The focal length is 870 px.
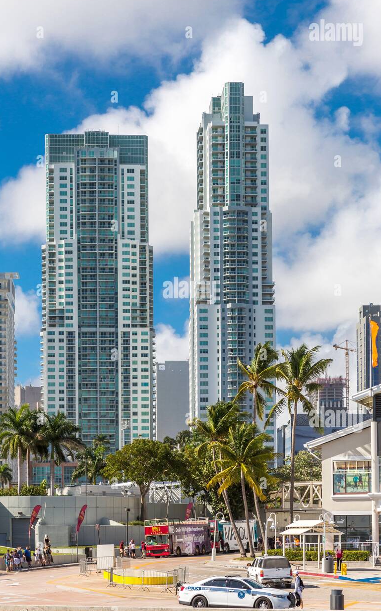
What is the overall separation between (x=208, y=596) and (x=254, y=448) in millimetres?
31772

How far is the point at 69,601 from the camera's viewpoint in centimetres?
3613

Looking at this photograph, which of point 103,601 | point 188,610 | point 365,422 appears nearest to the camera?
point 188,610

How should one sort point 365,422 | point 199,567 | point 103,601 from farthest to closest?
point 365,422 > point 199,567 > point 103,601

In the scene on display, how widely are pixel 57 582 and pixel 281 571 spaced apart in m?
14.1

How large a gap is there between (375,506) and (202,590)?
34126mm

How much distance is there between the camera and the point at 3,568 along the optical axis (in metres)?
60.4

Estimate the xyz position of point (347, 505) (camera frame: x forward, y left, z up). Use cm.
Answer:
(6712, -1210, -1541)

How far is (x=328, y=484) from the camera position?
68194 mm

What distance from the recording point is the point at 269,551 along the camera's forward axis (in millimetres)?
62903

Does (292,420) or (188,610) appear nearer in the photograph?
(188,610)

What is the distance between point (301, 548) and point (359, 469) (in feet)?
29.2

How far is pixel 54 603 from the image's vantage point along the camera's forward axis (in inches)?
1381

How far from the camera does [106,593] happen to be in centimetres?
4018

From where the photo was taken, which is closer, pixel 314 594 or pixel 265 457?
pixel 314 594

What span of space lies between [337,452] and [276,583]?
2826 cm

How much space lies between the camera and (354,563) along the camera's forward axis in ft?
191

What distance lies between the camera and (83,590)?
4190 cm

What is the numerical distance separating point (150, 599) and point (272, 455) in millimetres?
30176

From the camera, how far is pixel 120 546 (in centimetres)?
7280

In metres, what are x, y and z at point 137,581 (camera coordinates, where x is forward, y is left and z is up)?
(42.71, 2.62, -13.54)

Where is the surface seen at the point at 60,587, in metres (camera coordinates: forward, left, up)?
(44.30, 6.63, -14.40)
